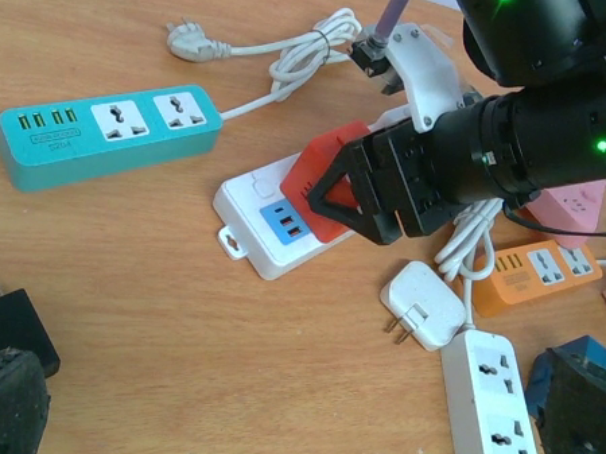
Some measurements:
Q1. Suppose someone rolled the teal USB socket directly at the white corded plug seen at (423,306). Would it head toward the left or right of the photo?
A1. right

Q2. If x runs from the photo's left edge rightward, is the teal USB socket's x minus the white corded plug's x negative?
A2. yes

